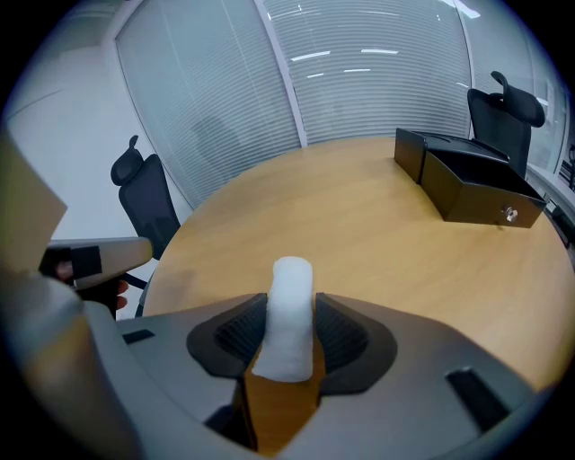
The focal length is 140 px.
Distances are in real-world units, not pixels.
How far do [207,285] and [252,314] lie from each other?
0.106 meters

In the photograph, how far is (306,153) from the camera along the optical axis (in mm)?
479

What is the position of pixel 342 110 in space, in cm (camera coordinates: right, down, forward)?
(24.4, -55.0, 48.5)

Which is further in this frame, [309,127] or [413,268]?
[309,127]

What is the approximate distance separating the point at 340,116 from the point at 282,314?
2.503 ft

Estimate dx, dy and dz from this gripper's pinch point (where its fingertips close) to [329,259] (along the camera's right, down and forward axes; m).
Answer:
(0.046, -0.023, 0.025)

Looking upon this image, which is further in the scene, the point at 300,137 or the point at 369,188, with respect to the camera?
the point at 300,137

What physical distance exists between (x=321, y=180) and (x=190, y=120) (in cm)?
88.5

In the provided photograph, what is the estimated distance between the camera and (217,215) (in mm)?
280

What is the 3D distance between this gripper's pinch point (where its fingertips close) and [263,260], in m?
0.056

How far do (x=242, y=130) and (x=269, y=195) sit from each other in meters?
0.596

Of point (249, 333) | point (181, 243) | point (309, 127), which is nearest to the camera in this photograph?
point (249, 333)

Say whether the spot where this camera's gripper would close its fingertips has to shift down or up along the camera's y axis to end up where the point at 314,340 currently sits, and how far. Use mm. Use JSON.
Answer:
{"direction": "down", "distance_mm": 34}

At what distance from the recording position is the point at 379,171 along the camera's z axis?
23.9 centimetres

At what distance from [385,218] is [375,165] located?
0.622 feet

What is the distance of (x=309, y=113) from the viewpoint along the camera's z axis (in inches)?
20.47

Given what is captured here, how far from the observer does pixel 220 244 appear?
0.198m

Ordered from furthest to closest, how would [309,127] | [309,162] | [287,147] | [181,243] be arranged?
[287,147], [309,127], [309,162], [181,243]

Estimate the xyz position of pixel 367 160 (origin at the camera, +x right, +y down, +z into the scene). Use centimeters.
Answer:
(19.5, -17.6, 29.5)

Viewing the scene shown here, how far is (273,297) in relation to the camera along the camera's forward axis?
9.6 cm

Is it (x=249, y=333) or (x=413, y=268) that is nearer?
(x=249, y=333)

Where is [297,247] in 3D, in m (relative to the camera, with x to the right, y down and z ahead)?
(0.009, 0.020, 0.154)

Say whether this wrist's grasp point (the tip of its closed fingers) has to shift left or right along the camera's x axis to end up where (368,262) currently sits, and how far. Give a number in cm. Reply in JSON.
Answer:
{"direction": "right", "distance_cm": 8.1}

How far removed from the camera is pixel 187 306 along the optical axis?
0.127m

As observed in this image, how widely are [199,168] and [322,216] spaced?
3.179 feet

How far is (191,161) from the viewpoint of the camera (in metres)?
0.744

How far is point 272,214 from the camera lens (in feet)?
0.721
